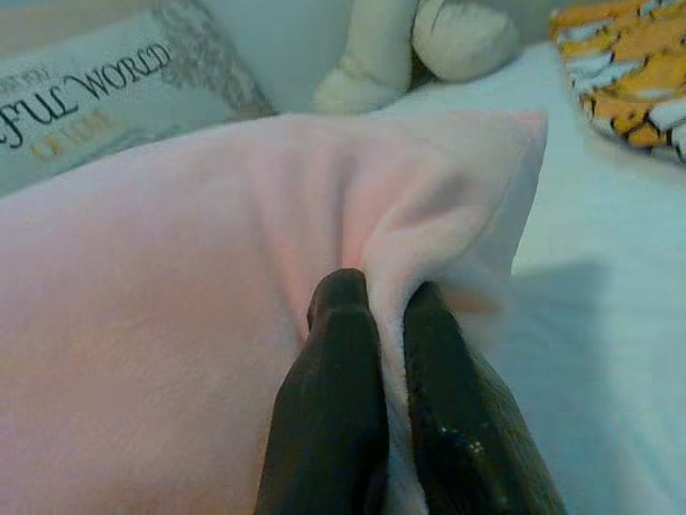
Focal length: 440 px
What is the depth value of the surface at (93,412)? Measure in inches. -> 3.1 inches
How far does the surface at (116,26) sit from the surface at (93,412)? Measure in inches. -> 45.9 inches
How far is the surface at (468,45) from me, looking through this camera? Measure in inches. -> 34.9 inches
